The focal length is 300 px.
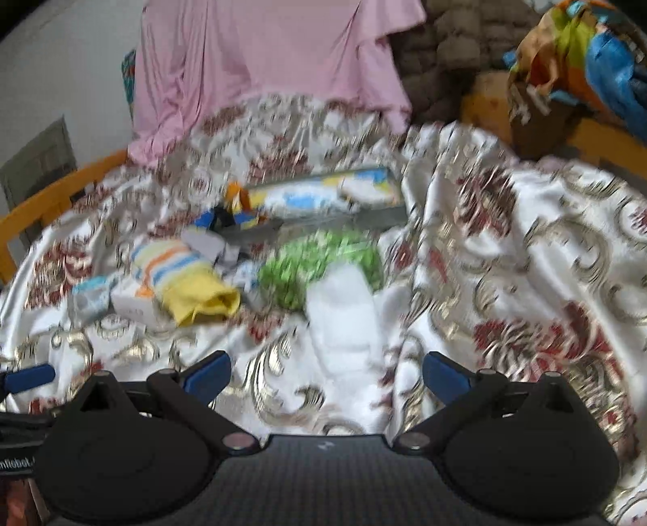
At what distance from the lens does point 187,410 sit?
6.6 centimetres

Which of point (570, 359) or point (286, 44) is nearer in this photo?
point (570, 359)

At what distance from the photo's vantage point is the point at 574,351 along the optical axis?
17.8 cm

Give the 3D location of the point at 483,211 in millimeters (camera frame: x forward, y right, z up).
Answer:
(374, 219, 97)

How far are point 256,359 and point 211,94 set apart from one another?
1.18 metres

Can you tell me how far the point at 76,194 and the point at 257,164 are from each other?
0.55 m

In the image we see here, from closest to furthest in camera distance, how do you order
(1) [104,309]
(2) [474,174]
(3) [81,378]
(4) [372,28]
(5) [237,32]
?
(3) [81,378] < (1) [104,309] < (2) [474,174] < (4) [372,28] < (5) [237,32]

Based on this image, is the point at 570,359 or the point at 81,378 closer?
the point at 570,359

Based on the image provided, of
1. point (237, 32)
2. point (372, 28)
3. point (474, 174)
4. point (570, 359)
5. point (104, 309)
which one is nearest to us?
point (570, 359)

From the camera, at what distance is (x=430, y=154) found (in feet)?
1.77

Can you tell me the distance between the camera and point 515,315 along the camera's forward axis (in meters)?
0.25

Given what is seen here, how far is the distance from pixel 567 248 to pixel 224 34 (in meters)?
1.32

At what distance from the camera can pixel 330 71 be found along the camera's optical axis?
0.95m

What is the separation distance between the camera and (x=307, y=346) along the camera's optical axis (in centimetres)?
26.2

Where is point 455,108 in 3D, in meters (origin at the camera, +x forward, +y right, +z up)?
(0.686, 0.360, 0.486)

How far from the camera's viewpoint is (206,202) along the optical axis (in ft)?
2.04

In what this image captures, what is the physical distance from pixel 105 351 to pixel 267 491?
13.14 inches

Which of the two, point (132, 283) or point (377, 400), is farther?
point (132, 283)

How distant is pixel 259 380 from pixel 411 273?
183 millimetres

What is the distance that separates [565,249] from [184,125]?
1.22m

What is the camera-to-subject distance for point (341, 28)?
855mm

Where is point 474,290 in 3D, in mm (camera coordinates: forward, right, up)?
(294, 157, -10)

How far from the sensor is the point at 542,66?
0.29 meters
